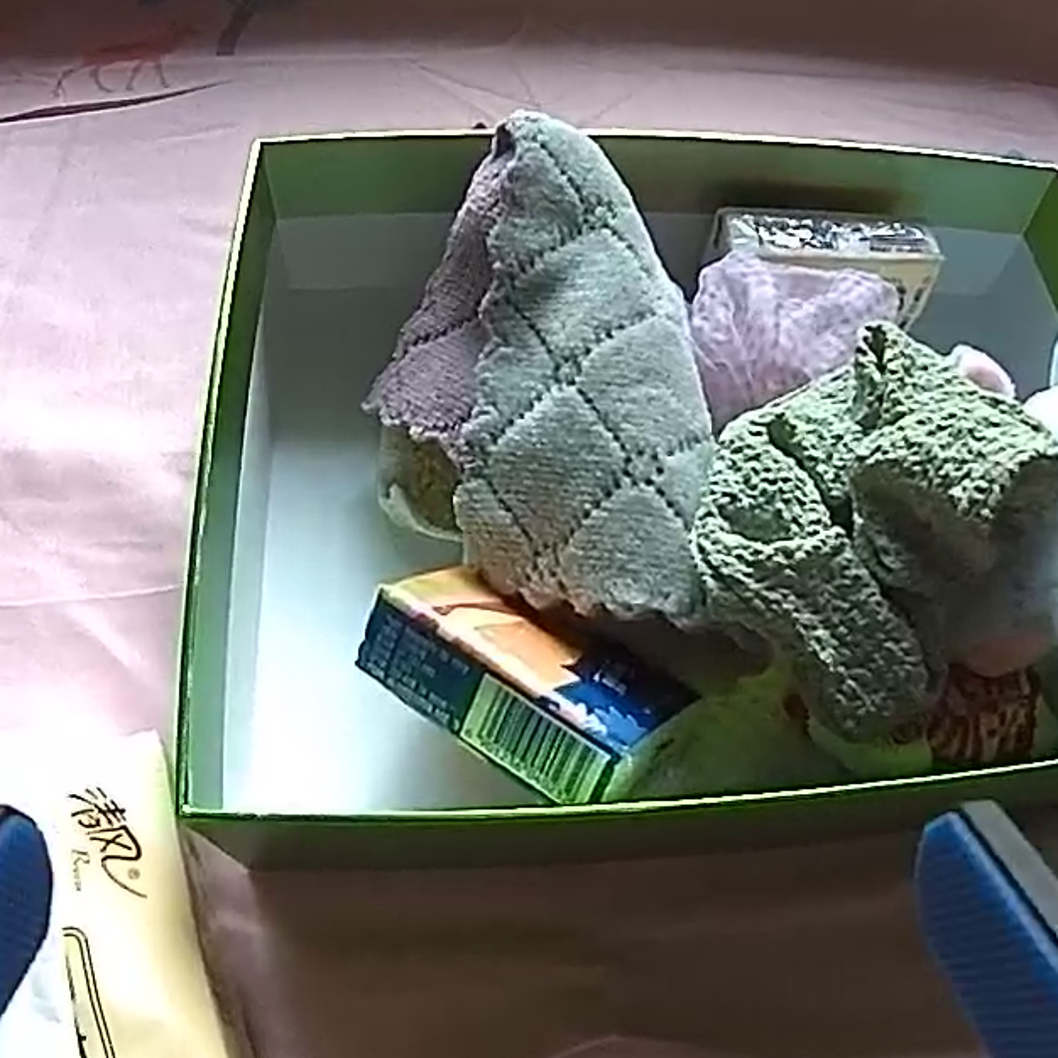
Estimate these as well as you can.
Ignore everything else; how wide is the grey quilted cloth at [590, 445] (millimeters)?
57 mm.
What is the distance between the camera and the green box (millimeters)?
277 mm.
